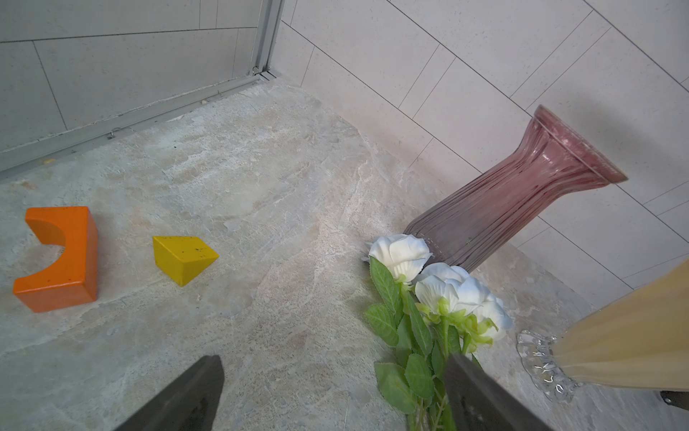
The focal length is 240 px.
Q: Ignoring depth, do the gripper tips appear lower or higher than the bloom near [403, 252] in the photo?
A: lower
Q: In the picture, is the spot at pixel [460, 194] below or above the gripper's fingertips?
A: above
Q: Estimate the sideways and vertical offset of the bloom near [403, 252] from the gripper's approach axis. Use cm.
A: 7.5 to the right, then 6.0 down
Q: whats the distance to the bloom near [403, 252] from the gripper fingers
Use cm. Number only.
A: 19.1
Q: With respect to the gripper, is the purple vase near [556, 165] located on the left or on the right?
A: right
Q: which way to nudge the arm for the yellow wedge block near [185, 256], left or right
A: left
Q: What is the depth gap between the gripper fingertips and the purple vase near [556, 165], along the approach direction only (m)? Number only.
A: 0.164
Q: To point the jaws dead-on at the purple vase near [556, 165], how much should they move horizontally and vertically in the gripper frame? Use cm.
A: 20.9 to the right, then 3.2 up
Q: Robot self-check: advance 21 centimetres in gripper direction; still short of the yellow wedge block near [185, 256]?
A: no
